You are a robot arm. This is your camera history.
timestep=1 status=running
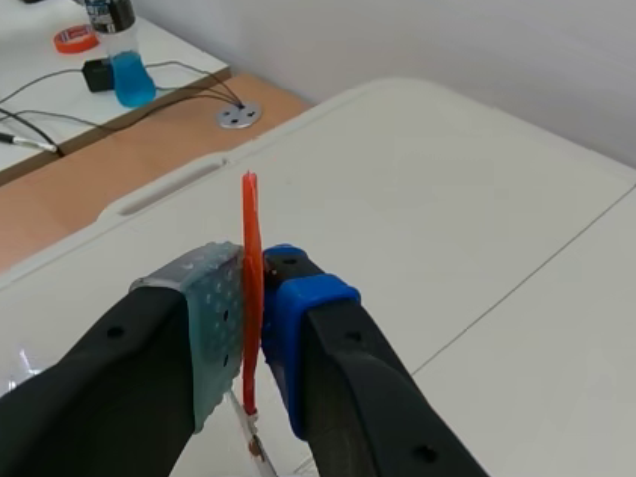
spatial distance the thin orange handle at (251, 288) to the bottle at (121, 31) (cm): 93.3
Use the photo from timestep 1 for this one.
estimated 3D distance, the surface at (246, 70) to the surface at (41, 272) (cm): 72.2
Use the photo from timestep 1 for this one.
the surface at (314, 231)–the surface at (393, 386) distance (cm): 38.3
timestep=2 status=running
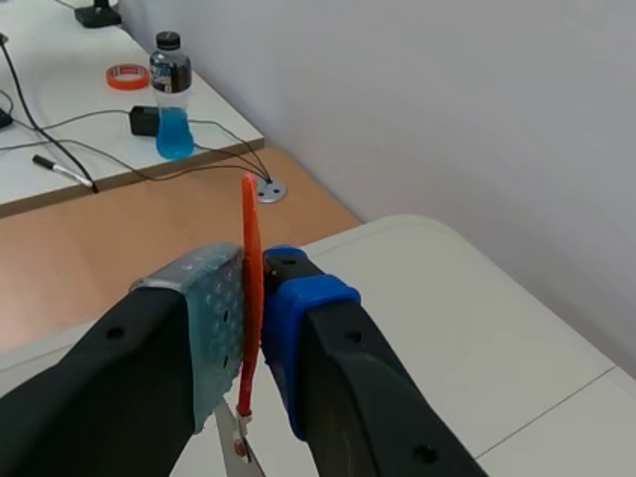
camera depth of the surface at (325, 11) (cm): 92.0
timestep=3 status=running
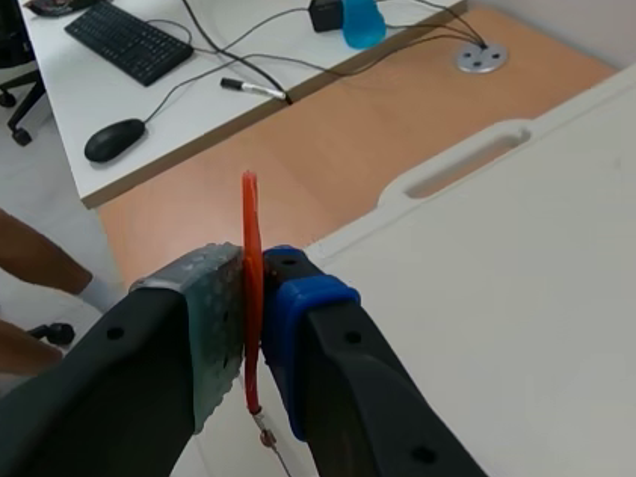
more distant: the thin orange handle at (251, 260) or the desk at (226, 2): desk
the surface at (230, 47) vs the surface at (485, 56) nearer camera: surface at (485, 56)
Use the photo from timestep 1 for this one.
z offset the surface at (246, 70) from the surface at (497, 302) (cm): 68.0
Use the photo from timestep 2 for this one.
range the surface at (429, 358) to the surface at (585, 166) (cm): 29.0
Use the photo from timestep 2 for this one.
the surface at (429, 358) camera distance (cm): 53.6
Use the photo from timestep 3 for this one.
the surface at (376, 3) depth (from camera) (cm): 102.2
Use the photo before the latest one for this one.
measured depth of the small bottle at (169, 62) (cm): 96.6
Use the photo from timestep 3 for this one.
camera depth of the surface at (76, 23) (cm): 126.0
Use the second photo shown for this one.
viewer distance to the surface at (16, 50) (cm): 134.2
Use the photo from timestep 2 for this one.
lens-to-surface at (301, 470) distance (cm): 44.2
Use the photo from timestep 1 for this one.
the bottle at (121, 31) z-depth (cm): 93.7
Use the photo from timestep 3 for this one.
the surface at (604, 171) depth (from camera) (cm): 40.4
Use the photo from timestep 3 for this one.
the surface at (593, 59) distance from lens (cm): 80.8
